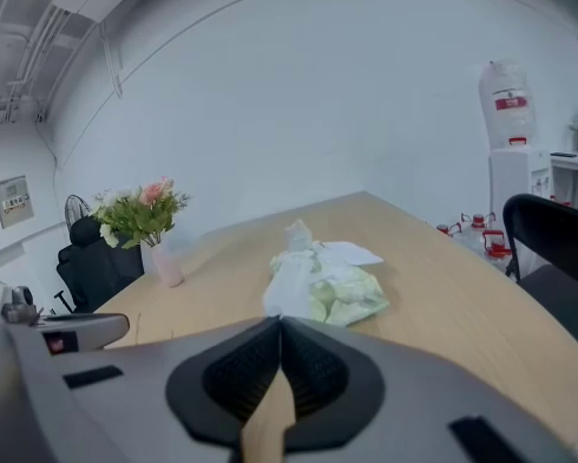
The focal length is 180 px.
| camera range to the pack located at (332, 289) | 0.181 m. |
| closer: the spot at (294, 102) or the spot at (169, 193) | The spot at (169, 193). |
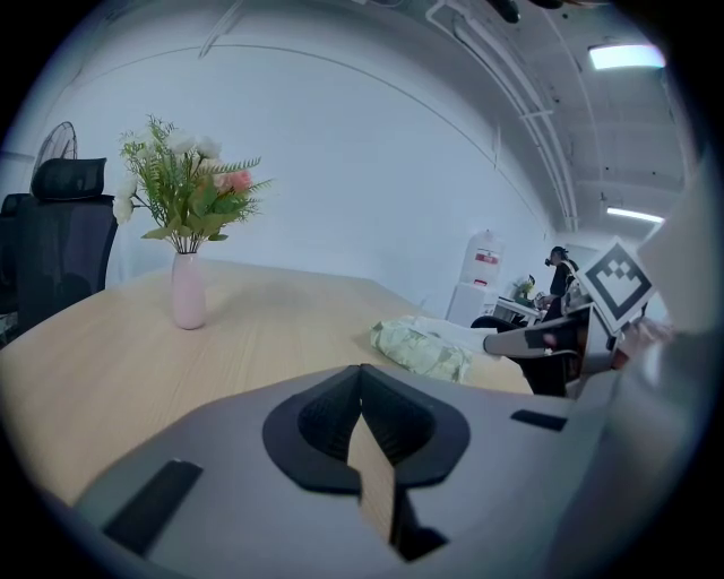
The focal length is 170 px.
| camera range to the pack located at (424, 350) | 0.237 m. |
| closer: the spot at (240, 260) or the spot at (442, 154) | The spot at (240, 260). |
